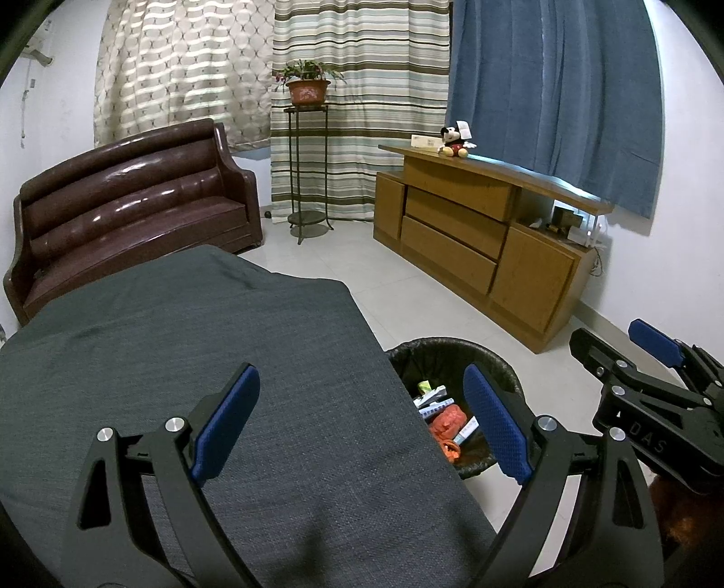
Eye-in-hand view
1. How far is the grey tablecloth at (180, 353) from where the picture was taken in m? A rough figure will do. Just the number.
0.3
2. how far is the wooden sideboard at (475, 235) from the plush toy at (454, 142) in real life
Measure in m. A rough figure will do. Just the number.
0.5
3. If you stretched a string from the bin at (434, 353) straight to the surface at (281, 243), how long would it be in m? A rough figure will do. Just the number.
1.6
4. how far away is the brown leather sofa at (131, 212) from the camera in this shot
Measure in m. A rough figure will do. Just the number.
1.3
5. Estimate the distance from the camera to the wooden sideboard at (475, 235). Measure in m. A rough figure will do. Just the number.
1.2
6. Which one is more in the foreground, the bin at (434, 353) or the plush toy at (454, 142)?
bin
7. From the potted plant at (307, 91), how far is the grey tablecloth at (180, 353) in m? A rough figure will do. Just the number.
1.7
